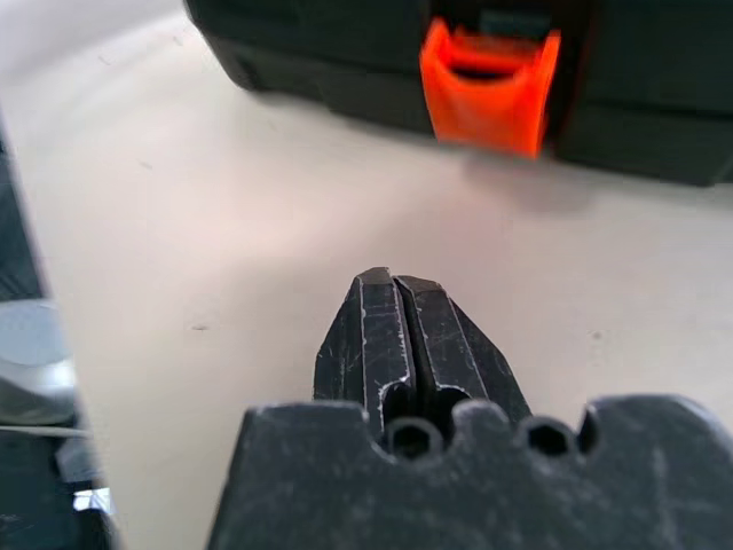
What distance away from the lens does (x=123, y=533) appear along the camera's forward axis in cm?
10.9

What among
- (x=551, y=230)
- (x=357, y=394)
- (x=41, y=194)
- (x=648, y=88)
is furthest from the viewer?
(x=41, y=194)

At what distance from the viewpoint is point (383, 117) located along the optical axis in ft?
0.491

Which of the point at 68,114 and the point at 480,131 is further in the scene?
the point at 68,114

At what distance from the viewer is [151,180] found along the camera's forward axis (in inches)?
6.76

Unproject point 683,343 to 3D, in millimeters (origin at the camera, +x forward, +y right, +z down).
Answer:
(105, 76, 16)

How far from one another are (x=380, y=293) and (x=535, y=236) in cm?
6.8

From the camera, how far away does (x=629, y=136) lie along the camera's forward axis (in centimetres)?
11.8

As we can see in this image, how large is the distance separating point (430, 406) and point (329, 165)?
0.369ft

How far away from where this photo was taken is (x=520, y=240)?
0.416 feet

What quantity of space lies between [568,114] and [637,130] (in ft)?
0.057

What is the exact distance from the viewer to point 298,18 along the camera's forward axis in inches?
5.19

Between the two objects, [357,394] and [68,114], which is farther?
[68,114]

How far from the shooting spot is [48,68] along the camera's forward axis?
22.9 centimetres

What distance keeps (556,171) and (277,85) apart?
0.106 meters

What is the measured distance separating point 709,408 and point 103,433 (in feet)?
0.493

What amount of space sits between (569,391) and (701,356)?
1.21 inches

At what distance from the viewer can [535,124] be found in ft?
0.332

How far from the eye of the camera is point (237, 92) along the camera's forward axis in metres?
0.189

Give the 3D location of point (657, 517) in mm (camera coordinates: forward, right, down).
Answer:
(40, 27, 22)

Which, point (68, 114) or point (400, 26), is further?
point (68, 114)

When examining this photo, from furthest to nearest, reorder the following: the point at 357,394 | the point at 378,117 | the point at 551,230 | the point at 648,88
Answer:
1. the point at 378,117
2. the point at 551,230
3. the point at 648,88
4. the point at 357,394

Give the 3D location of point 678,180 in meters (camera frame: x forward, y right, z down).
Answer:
(0.122, 0.087, -0.026)
